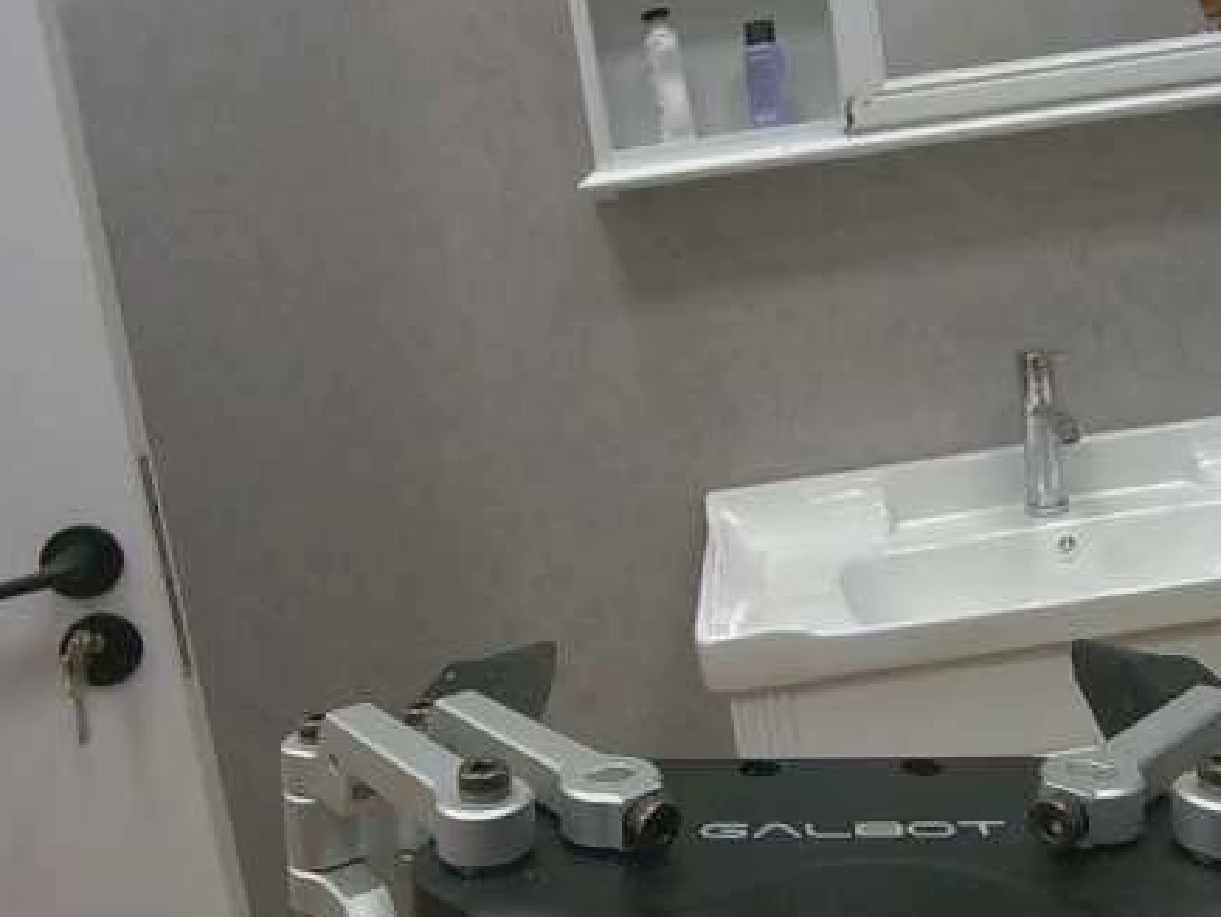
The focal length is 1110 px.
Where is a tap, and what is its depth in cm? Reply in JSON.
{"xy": [1050, 428], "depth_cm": 124.3}
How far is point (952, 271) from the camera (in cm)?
131.2
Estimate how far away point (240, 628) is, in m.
1.346
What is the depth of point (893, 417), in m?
1.332
